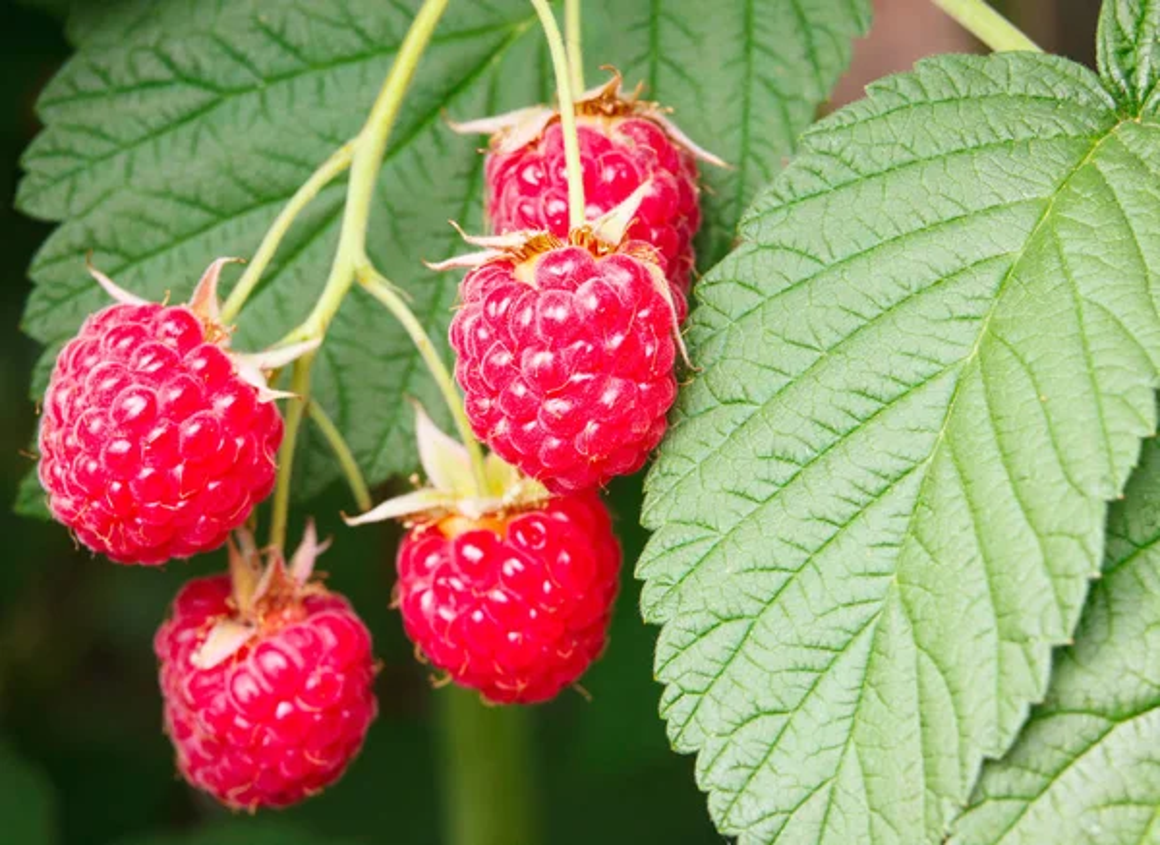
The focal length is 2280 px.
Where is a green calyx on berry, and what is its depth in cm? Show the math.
Pixel: (586, 111)
Endpoints: (451, 124), (722, 159)
Apparent size = √((722 - 451)² + (159 - 124)²) = 273 px
True size ≈ 2.3 cm
Distance from the camera = focal length · true size / apparent size = 2280 · 2.3 / 273 = 19.2 cm
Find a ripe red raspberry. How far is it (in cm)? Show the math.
Pixel: (155, 434)
Endpoints: (147, 302), (159, 561)
Apparent size = √((159 - 147)² + (561 - 302)²) = 259 px
True size ≈ 2.1 cm
Distance from the camera = focal length · true size / apparent size = 2280 · 2.1 / 259 = 18.5 cm
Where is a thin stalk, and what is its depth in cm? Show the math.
Pixel: (432, 364)
Endpoints: (368, 263), (486, 488)
Apparent size = √((486 - 368)² + (488 - 263)²) = 254 px
True size ≈ 2.1 cm
Distance from the camera = focal length · true size / apparent size = 2280 · 2.1 / 254 = 18.9 cm
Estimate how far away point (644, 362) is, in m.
0.17
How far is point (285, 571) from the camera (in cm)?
20.0
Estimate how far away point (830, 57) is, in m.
0.20
